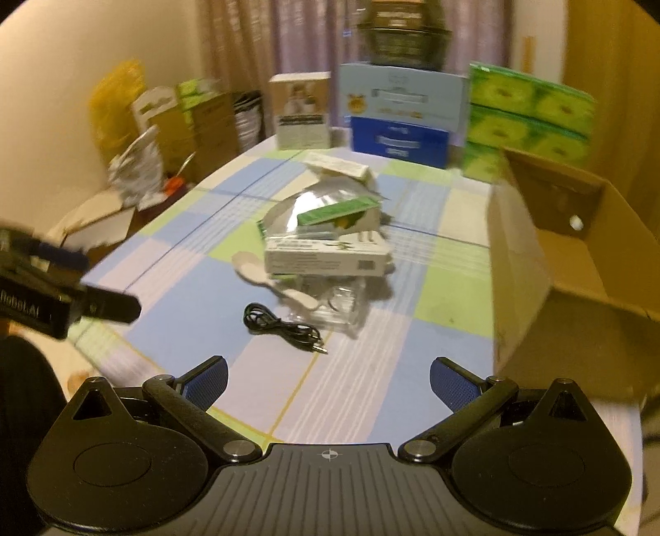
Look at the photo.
Input: Determine whether the spot at pixel (74,166) is located at a distance greater than 90 inches from the camera.
Output: no
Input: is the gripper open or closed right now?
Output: wide open
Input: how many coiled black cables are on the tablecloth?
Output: just one
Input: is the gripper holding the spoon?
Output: No, the spoon is lying on the table.
Input: Assess if the cardboard box at pixel (578,256) is at a larger distance from the camera than the spot at pixel (437,451).
Output: yes
